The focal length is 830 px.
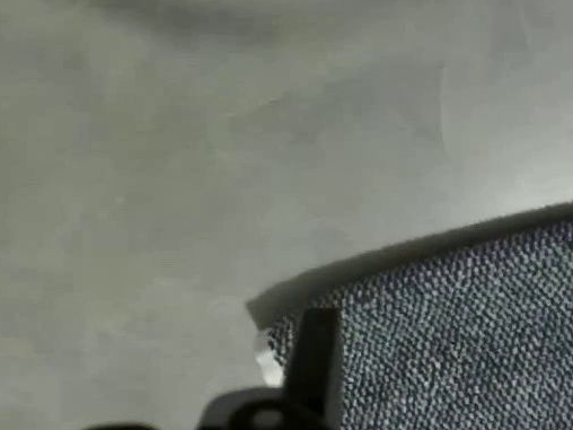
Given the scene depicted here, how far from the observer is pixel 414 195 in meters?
0.311

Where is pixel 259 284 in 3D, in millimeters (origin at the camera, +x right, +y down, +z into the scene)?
(-10, 28, 334)

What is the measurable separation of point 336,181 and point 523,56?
0.272 ft

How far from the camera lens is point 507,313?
1.034 feet

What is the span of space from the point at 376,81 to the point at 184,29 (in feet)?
0.230

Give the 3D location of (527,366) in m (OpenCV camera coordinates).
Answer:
(0.096, 0.061, 0.319)

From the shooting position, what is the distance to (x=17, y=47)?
31.9cm

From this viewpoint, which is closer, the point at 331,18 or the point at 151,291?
the point at 331,18

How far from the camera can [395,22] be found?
0.958 feet

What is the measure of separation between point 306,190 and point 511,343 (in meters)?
0.101

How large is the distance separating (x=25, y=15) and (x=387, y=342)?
0.178 m

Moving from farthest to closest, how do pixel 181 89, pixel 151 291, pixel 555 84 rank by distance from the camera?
pixel 151 291
pixel 181 89
pixel 555 84

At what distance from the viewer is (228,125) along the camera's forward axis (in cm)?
31.5

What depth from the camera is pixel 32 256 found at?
346 millimetres

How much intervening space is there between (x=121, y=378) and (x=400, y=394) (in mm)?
117

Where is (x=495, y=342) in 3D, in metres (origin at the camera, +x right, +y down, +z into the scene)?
(0.083, 0.051, 0.320)

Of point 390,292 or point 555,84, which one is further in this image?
point 390,292

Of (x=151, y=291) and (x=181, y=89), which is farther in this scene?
(x=151, y=291)

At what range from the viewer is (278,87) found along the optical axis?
0.307m

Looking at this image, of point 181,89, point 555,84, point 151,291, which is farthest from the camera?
point 151,291

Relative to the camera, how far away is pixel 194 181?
0.324 metres

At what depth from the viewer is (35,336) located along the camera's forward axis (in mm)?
358

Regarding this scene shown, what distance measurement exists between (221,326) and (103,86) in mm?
103
